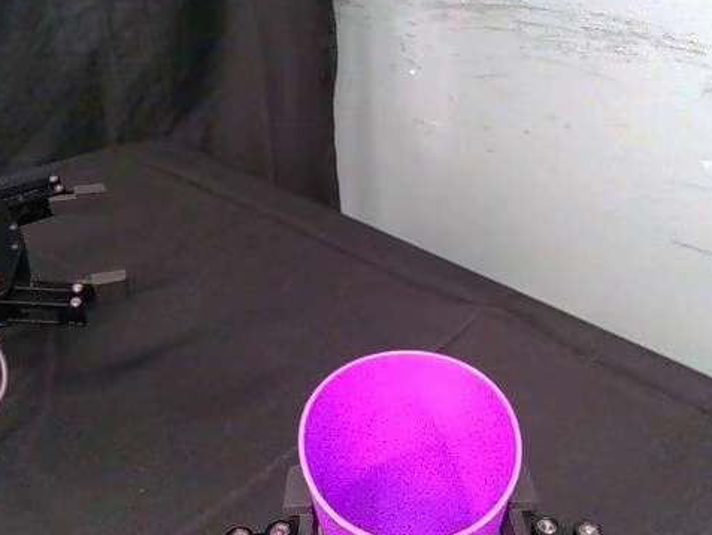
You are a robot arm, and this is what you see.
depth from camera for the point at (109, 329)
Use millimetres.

444

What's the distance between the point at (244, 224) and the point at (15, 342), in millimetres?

230

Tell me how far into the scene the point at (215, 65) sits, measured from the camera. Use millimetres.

822

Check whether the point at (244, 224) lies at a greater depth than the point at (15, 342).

yes

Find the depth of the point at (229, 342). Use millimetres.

424

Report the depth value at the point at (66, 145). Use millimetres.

762

